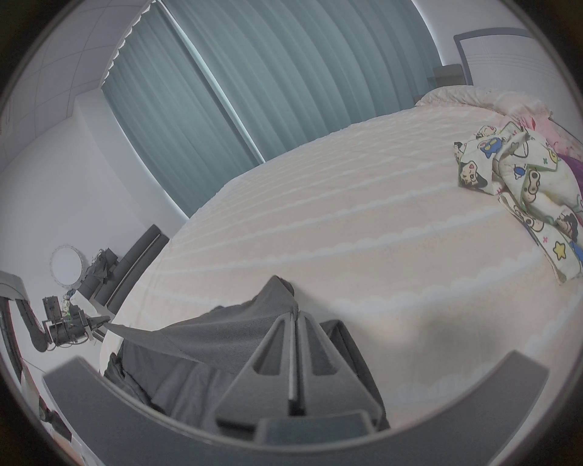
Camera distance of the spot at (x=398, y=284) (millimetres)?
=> 126 millimetres
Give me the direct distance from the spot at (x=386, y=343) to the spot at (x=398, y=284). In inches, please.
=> 2.2 inches
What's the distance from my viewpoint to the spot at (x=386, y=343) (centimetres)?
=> 9.6 centimetres
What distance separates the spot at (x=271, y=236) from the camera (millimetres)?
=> 291 millimetres
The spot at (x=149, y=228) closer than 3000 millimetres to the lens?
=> yes
